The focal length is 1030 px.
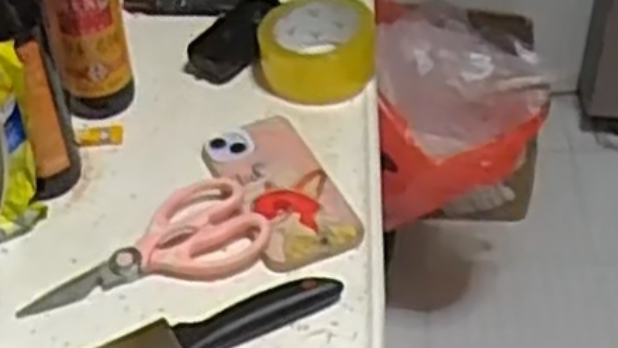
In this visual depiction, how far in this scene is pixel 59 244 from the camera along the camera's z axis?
2.613ft

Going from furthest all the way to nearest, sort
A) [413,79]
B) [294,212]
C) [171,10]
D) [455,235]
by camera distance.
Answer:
[455,235] > [413,79] > [171,10] > [294,212]

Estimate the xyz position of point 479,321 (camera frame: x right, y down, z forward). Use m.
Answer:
(0.278, 0.243, 1.722)

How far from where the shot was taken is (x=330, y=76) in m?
0.918

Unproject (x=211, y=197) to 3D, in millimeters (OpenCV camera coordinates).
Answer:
(-77, 19, 812)

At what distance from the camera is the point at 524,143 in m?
1.359

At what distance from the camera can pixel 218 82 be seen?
3.099 feet

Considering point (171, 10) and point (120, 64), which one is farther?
point (171, 10)

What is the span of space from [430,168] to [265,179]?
594 millimetres

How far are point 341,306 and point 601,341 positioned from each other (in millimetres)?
1103

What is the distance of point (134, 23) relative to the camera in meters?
0.971

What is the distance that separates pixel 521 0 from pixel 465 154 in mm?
677

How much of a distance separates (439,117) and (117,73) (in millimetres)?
575

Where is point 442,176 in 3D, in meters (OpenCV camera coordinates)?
(0.176, 0.004, 1.398)

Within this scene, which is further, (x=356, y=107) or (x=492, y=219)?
(x=492, y=219)

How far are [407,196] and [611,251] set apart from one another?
0.561 m

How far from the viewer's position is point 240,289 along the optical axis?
0.753m

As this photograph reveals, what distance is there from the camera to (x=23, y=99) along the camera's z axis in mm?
754

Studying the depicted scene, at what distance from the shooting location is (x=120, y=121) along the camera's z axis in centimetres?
89.2

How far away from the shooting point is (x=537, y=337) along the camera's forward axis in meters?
1.713

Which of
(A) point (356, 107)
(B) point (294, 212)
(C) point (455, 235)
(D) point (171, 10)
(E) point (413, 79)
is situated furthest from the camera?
(C) point (455, 235)

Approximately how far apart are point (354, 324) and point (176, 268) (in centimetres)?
13.7
